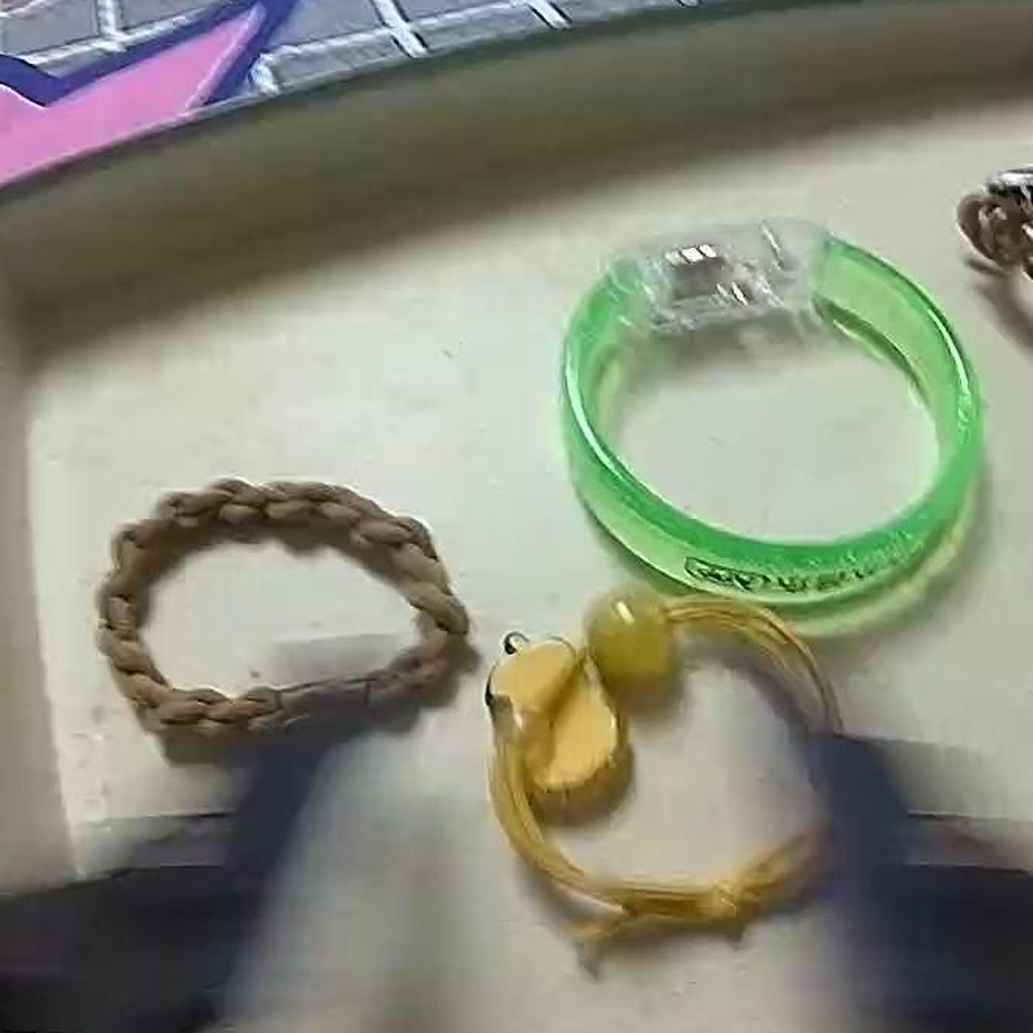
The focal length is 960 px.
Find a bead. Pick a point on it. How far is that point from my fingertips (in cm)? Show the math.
Where the fingertips would meet: pixel (568, 665), depth ≈ 13.1 cm
Bead: pixel (633, 644), depth ≈ 13.9 cm
Ahead = object depth - fingertip depth = 13.9 - 13.1 = 0.8 cm
Right of the fingertips ≈ 0.9 cm
Down from the fingertips ≈ -0.1 cm
Total distance = √(ahead² + right² + down²) = √(0.8² + 0.9² + (-0.1)²) = 1.2 cm
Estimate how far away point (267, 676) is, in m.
0.145
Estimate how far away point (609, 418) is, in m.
0.174
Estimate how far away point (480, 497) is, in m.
0.165
